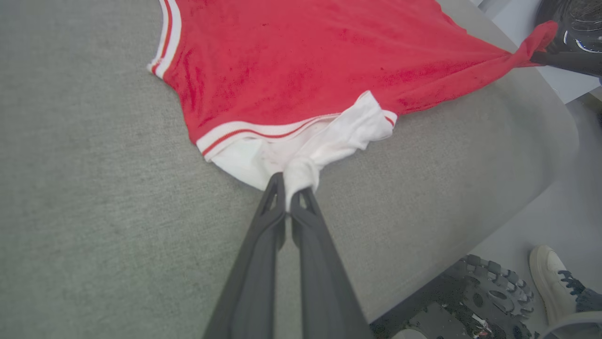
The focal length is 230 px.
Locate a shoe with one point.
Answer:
(550, 278)

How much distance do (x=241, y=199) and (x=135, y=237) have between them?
0.230ft

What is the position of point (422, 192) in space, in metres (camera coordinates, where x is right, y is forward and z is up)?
(0.120, 0.227, -0.031)

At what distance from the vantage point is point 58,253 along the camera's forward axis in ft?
0.42

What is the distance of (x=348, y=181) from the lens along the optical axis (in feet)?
0.66

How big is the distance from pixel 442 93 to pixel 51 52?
1.227 ft

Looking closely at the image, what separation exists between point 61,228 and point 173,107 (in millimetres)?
105

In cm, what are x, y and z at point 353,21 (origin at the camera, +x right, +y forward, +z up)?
(6.5, 28.7, 17.5)

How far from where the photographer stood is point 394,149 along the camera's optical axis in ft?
0.76

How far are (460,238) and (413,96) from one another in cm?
15.3

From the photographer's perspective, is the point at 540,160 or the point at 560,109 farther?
the point at 560,109

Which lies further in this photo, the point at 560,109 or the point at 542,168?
the point at 560,109

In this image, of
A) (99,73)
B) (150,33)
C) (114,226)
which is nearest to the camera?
(114,226)

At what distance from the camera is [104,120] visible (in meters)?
0.16

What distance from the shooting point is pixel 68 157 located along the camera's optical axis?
0.15m

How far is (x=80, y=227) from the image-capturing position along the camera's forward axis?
0.445ft

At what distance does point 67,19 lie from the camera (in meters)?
0.19

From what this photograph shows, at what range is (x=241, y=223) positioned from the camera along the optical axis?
0.17m
